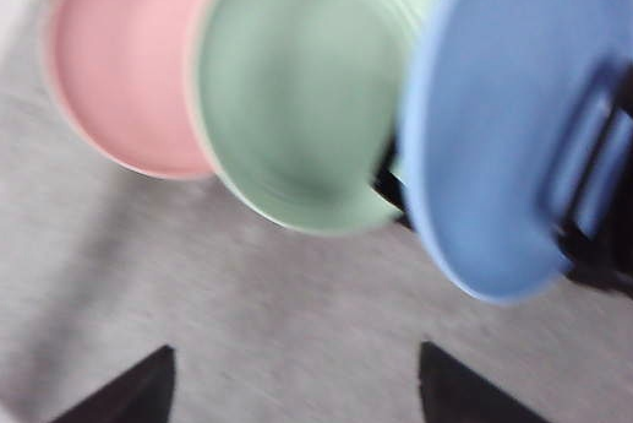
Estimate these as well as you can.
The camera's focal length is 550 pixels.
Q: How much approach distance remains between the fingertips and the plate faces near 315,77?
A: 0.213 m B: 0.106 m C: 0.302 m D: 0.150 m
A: C
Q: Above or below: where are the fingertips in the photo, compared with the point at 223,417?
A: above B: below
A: A
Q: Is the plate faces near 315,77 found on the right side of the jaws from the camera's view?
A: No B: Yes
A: B
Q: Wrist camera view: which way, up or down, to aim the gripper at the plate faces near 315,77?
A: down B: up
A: B
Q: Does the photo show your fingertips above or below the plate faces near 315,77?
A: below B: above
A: A
